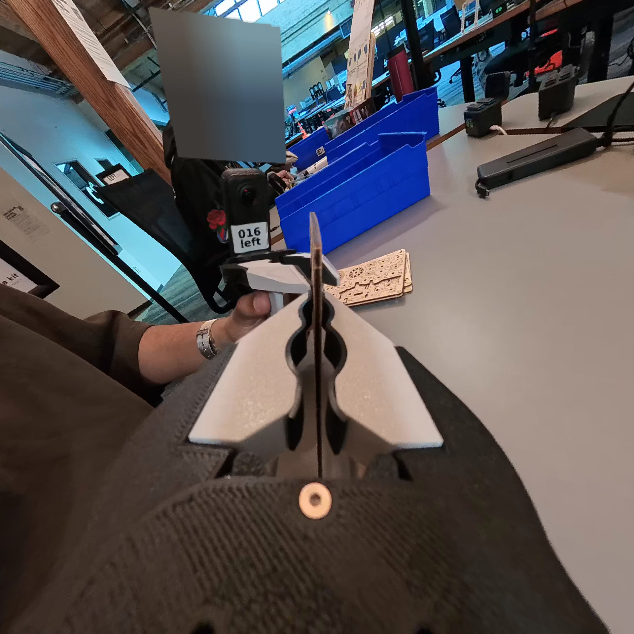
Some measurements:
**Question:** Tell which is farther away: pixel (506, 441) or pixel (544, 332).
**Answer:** Pixel (544, 332)

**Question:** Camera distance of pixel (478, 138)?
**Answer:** 0.581 meters

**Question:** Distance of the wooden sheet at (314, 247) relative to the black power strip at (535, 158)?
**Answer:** 0.449 meters

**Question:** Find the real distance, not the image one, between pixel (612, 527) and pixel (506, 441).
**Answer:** 0.055 meters

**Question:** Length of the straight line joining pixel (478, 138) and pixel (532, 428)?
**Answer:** 0.649 meters

